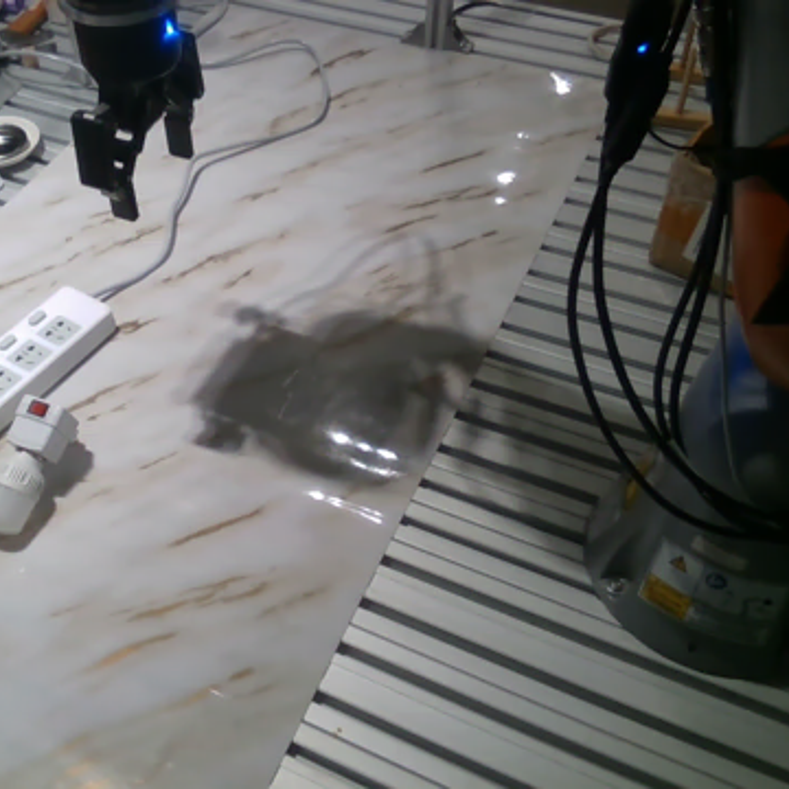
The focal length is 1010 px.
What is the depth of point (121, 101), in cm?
74.4
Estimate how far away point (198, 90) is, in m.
0.837
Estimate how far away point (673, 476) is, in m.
0.707
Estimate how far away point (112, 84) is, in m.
0.734
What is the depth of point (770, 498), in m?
0.661
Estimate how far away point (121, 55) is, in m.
0.715
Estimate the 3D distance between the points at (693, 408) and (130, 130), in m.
0.459
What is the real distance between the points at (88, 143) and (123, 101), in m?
0.040
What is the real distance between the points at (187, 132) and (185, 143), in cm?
1.2
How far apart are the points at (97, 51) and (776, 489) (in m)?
0.552
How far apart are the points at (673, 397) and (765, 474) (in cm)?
8.4
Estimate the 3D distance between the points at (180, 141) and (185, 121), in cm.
2.2
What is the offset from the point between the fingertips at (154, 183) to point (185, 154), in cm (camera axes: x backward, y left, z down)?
-2.1, -2.4, -2.9
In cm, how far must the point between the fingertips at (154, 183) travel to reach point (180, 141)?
4.5
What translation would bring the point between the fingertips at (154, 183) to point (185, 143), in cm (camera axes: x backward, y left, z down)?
-1.2, -2.5, -3.6
